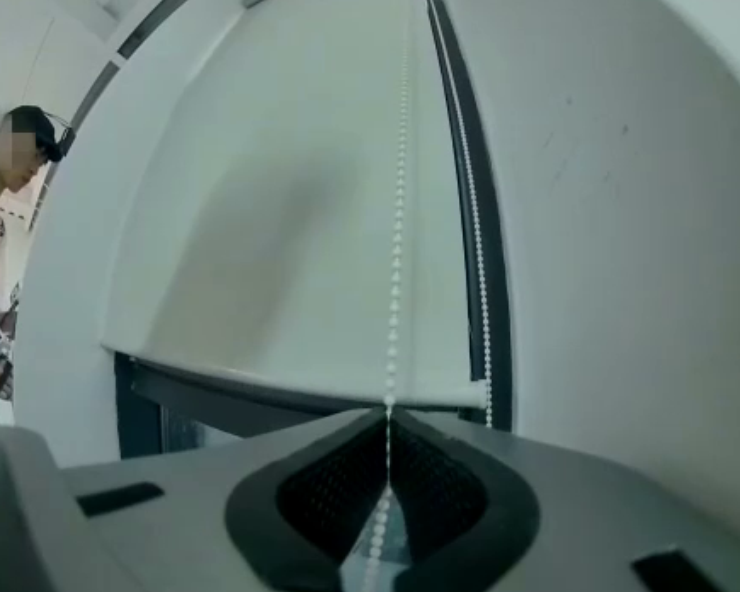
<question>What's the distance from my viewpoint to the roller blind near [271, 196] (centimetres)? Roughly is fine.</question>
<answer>31cm, roughly.</answer>
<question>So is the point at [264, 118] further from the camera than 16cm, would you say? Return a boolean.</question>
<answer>true</answer>
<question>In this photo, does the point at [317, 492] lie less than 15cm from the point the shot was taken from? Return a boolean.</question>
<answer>true</answer>
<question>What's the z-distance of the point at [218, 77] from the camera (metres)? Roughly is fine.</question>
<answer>0.49m or so.</answer>
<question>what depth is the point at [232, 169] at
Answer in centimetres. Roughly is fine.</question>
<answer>I'd estimate 35cm.</answer>
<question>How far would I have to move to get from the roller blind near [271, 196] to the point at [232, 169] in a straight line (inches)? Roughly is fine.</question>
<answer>Straight line: 5in.</answer>
